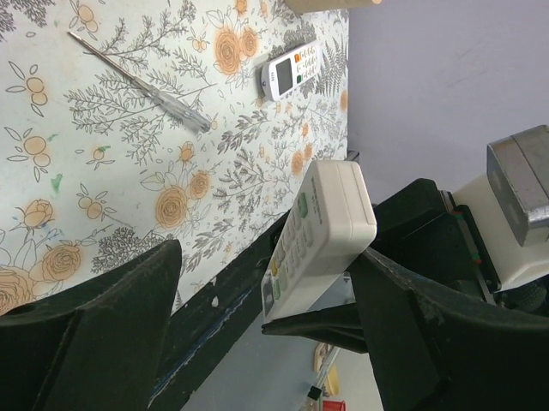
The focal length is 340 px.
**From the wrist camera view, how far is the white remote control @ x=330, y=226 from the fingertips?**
That's about 4.1 cm.

